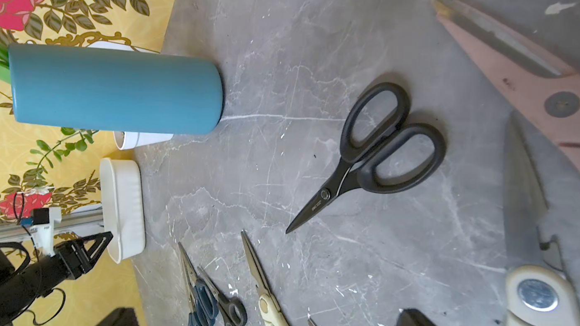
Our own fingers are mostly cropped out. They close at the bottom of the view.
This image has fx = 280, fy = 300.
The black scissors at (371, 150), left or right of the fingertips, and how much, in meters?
Right by 0.086 m.
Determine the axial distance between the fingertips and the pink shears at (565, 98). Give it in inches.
Approx. 3.1 in.
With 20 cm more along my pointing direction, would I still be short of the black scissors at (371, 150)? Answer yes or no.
No.
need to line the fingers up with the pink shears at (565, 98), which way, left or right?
Right.
